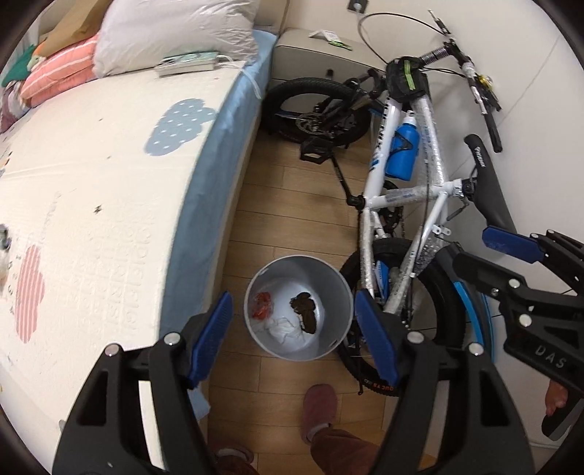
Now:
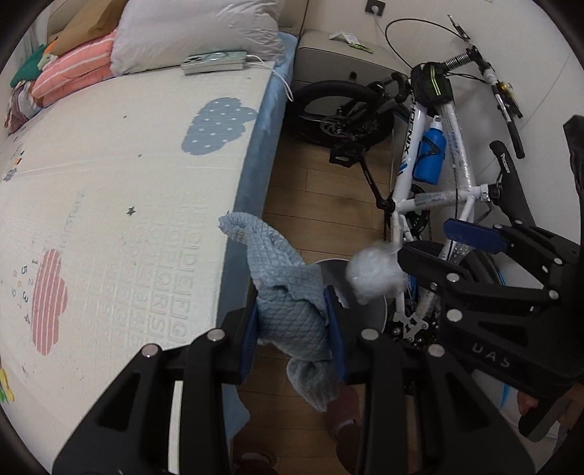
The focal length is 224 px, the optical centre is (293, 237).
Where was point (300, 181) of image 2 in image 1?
[276, 178]
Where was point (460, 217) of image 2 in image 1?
[430, 213]
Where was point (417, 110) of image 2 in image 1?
[391, 106]
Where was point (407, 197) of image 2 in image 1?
[379, 194]
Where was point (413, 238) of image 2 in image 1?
[386, 235]
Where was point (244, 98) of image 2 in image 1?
[207, 98]
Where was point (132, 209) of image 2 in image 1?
[99, 208]
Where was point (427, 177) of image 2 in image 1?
[399, 172]
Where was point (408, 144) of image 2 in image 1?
[380, 140]
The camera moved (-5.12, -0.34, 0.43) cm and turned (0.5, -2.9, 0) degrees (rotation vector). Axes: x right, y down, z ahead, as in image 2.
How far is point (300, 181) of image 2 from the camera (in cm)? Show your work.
Same point in image 1: (276, 178)
Lens distortion: small
With the camera's turn undone = (276, 178) rotated by (-0.5, 2.9, 0) degrees = (287, 180)
Shift in x = 287 - 300 = -13 px
Pixels from centre = 287 - 293 = -6 px
Depth = (focal length * move right - pixels from centre * move ahead) / shift = (224 * (-5.12) - (-6) * 0.43) / (-13) = (-1146.88 - (-2.58)) / (-13) = -1144.3 / (-13) = 88.0 cm
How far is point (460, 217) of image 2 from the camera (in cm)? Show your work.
Same point in image 1: (430, 213)
Lens distortion: too large to triangulate
Depth by eye ≈ 37.2 cm
